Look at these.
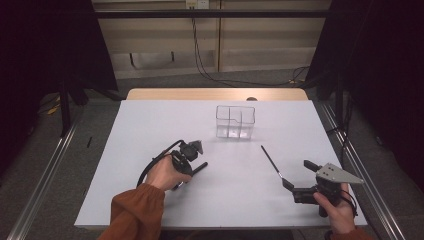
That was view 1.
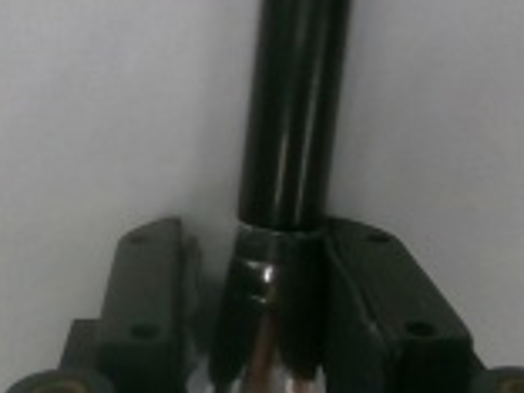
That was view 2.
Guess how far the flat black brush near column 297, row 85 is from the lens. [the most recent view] 8.4 centimeters
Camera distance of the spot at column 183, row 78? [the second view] 10.1 centimeters
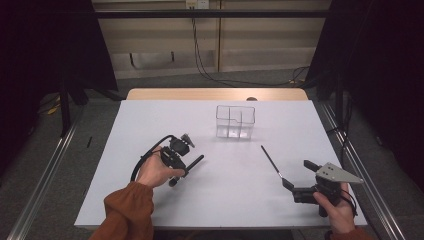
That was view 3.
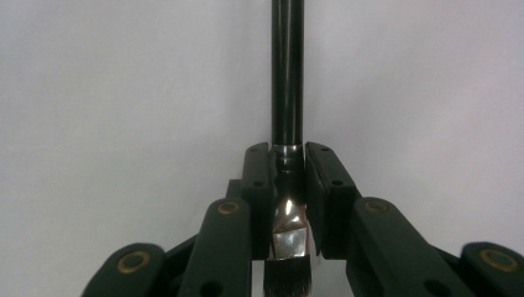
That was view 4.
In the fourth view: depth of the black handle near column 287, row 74 8.3 centimeters
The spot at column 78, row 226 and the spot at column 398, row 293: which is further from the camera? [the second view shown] the spot at column 78, row 226
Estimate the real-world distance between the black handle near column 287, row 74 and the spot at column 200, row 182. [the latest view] 6.5 centimeters
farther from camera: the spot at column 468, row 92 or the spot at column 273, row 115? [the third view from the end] the spot at column 468, row 92
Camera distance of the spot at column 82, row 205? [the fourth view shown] 11.7 centimeters
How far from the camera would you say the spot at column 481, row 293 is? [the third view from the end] 11.1 centimeters
